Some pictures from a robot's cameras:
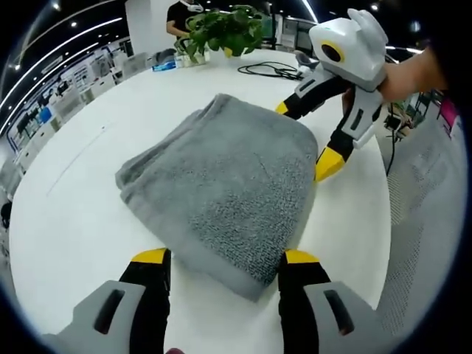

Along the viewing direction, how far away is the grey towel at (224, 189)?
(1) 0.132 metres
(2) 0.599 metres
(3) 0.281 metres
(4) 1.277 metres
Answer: (1)
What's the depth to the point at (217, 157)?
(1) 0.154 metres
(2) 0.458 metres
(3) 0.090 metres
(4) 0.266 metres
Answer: (1)
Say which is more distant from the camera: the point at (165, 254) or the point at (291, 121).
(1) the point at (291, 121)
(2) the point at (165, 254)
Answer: (1)
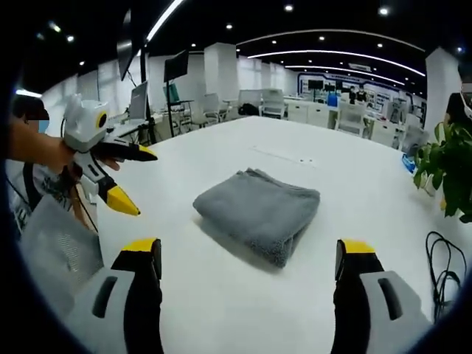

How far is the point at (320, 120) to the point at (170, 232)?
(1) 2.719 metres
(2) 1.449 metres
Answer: (1)
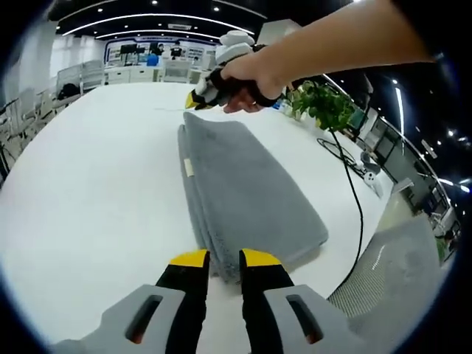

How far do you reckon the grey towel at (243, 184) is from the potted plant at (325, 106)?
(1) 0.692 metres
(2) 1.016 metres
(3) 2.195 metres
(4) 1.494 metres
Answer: (1)
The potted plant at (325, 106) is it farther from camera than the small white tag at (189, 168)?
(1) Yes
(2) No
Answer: (1)
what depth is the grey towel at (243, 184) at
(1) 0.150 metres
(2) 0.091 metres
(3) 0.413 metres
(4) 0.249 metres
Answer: (4)
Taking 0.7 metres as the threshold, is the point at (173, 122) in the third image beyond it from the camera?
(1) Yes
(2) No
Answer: (2)
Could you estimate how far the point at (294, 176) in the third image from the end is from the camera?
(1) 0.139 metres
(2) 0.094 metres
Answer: (1)
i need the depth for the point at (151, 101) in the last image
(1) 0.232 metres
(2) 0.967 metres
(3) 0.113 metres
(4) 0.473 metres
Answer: (4)
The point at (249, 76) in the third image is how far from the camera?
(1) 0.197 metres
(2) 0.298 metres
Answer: (1)
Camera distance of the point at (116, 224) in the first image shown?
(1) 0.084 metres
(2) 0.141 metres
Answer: (2)
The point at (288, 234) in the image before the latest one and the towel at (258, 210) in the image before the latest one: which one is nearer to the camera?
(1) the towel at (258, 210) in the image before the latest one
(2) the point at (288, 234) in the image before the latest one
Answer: (2)
